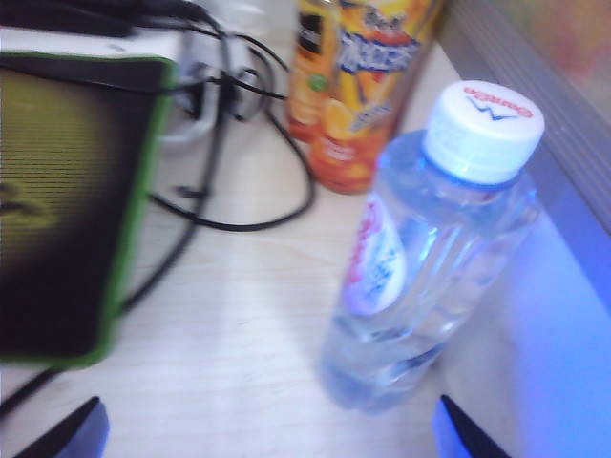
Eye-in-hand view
Estimate, in the real 3D scene, the distance from the spot at (350, 72) to the spot at (452, 259).
=> Roughly 19.1 centimeters
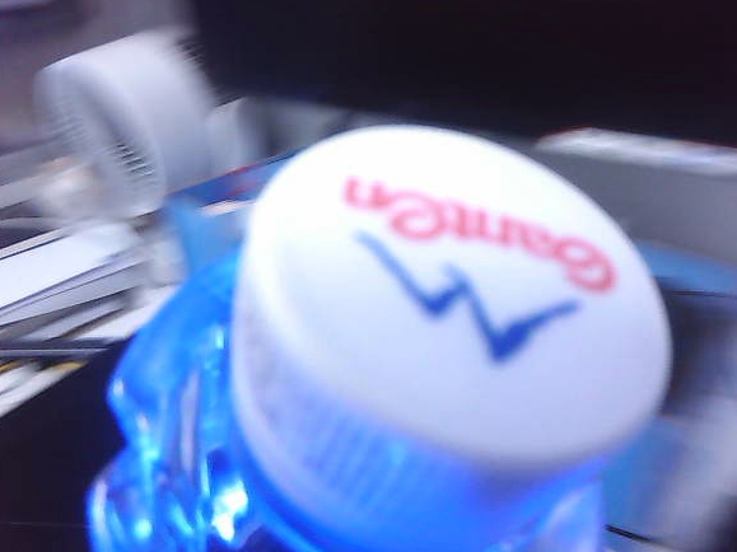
Estimate, in the real 3D scene, the distance from the spot at (466, 116) to the spot at (77, 241).
=> Roughly 50.7 centimeters
